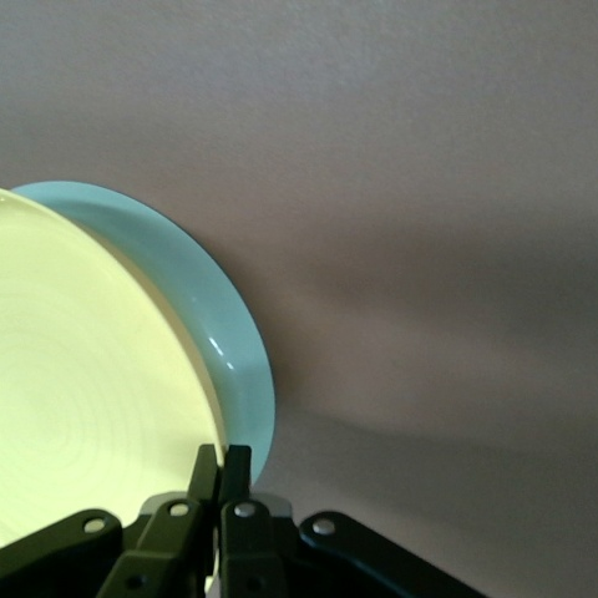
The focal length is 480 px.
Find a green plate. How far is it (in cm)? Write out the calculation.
Pixel: (219, 323)
Edges: (78, 182), (274, 417)
Apparent span = √((274 - 78)² + (417 - 182)²) = 306 px
Actual span ≈ 12.4 cm
Distance from the camera = focal length · actual span / apparent span = 480 · 12.4 / 306 = 19.5 cm
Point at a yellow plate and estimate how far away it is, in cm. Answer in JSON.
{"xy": [20, 373], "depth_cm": 19.1}
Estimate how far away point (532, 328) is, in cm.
16.1
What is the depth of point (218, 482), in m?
0.135
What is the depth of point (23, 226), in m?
0.165
